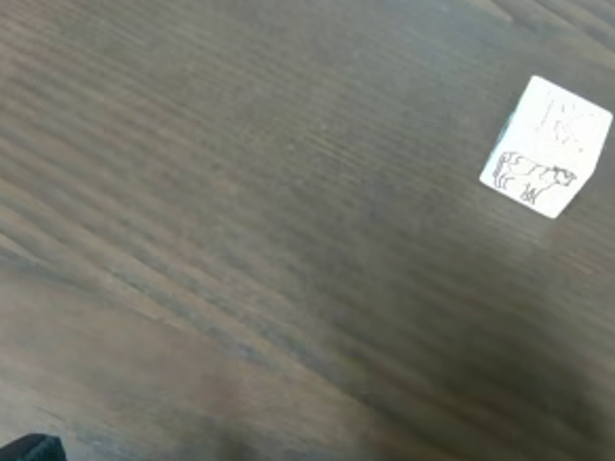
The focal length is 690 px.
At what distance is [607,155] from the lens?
251 millimetres

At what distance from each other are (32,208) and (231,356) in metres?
0.074

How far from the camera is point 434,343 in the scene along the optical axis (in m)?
0.204

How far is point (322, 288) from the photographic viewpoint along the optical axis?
0.208m

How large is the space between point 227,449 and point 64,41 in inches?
5.88

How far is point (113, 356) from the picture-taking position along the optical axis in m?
0.191

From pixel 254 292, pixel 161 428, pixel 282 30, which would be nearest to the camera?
pixel 161 428

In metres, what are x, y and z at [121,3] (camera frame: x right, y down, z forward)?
(-0.066, -0.082, 0.255)

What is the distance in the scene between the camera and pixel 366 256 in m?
0.216

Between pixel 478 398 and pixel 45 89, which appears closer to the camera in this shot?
pixel 478 398

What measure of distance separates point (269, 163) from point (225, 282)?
0.045 m

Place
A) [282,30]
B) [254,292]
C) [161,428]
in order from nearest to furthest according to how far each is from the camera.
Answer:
1. [161,428]
2. [254,292]
3. [282,30]

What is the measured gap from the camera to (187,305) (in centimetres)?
20.1

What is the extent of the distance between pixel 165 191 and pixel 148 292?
0.114ft

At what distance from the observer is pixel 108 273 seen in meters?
0.203

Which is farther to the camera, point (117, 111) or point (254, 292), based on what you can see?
point (117, 111)

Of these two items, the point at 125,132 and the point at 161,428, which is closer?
the point at 161,428

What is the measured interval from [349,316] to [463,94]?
104 mm

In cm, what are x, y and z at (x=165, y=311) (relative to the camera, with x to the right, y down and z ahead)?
(-3.9, 2.3, 19.9)

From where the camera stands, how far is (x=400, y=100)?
0.822ft

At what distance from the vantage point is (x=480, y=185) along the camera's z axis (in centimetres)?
23.6

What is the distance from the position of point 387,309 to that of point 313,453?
0.048 m

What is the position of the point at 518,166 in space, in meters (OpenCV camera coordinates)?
(0.069, -0.021, 0.219)
